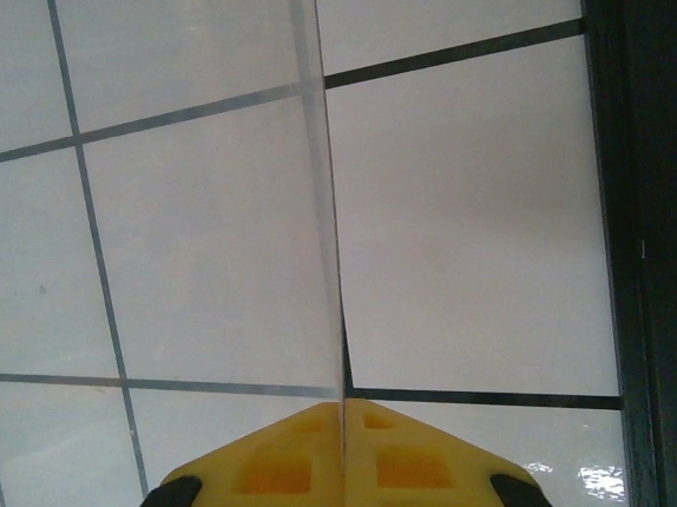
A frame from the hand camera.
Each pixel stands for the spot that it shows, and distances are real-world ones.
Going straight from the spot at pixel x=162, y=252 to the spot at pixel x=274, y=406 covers 0.07 m.
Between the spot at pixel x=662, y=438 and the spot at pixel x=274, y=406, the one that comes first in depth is the spot at pixel x=662, y=438.
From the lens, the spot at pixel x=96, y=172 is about 0.18 m away.
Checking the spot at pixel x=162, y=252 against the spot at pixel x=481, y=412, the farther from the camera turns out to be the spot at pixel x=162, y=252.
